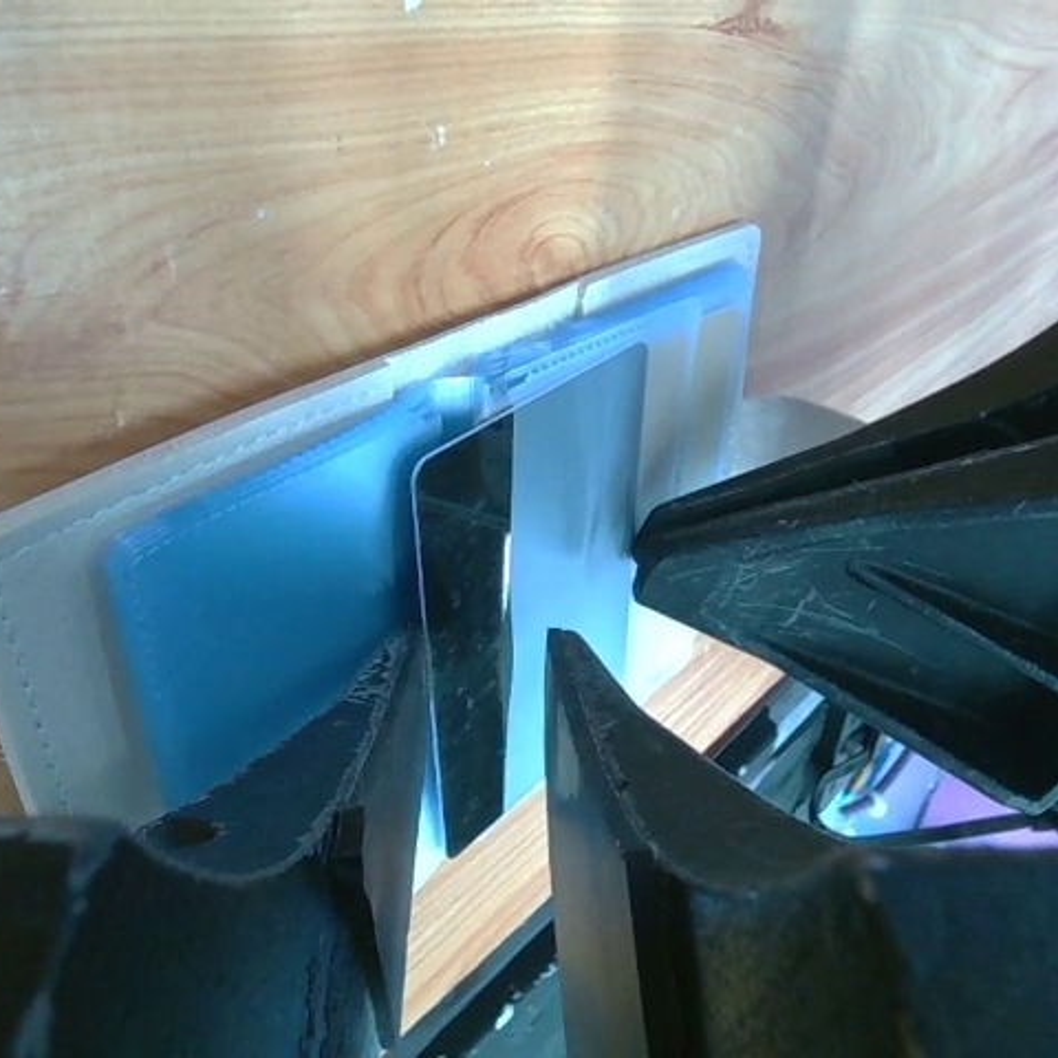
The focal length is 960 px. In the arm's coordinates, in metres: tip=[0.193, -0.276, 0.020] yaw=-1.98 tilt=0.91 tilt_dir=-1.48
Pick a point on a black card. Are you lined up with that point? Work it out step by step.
Black card: pixel (466, 532)
Where the gripper would land, going straight down: (458, 634)
Gap right in the image ~ 0.002 m
Gap up in the image ~ 0.018 m
Image right, in the arm's axes = (cos(yaw), sin(yaw)) = (cos(-1.98), sin(-1.98)) = (-0.398, -0.917)
Image up, in the arm's axes = (-sin(yaw), cos(yaw)) = (0.917, -0.398)
Move = gap right * image right + gap up * image up = 0.002 * (-0.398, -0.917) + 0.018 * (0.917, -0.398) = (0.016, -0.009) m
Target = tip + move = (0.193, -0.276) + (0.016, -0.009) = (0.209, -0.285) m
Distance to move = sqrt(0.016**2 + (-0.009)**2) = 0.018 m
Lined up (within 0.02 m)? 0.018 < 0.02, so yes
